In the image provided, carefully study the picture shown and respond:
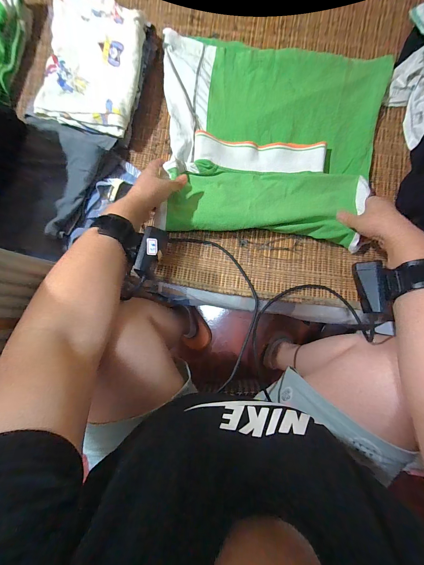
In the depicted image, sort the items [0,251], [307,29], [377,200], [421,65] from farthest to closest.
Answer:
[307,29] → [421,65] → [377,200] → [0,251]

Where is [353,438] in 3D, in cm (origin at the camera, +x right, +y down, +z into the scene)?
(18.7, 20.7, 32.0)

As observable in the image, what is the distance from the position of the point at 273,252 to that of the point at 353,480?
1.123 feet

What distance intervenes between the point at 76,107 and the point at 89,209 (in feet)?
0.629

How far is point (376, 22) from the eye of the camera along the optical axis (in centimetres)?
47.2

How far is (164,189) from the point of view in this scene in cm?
37.7

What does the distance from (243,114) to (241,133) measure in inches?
1.49

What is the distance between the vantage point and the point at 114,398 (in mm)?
315

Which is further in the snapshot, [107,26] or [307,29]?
[307,29]

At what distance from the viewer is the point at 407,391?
27.5cm

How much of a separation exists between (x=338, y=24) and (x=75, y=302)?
0.689m

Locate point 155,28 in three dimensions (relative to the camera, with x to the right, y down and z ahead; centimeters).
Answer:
(-11.4, -51.6, 49.1)

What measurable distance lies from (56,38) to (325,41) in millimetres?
508

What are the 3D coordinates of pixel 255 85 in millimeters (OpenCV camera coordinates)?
(86, -386, 475)

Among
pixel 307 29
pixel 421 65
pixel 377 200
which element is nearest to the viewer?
pixel 377 200

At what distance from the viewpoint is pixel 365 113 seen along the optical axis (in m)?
0.456

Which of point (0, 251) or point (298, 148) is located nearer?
point (0, 251)

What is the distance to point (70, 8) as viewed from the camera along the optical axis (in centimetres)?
43.4

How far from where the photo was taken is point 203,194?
1.454 ft

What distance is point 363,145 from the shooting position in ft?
1.494

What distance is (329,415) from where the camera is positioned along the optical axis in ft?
1.136

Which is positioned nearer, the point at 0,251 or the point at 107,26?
the point at 0,251

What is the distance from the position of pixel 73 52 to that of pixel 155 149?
21.2 centimetres
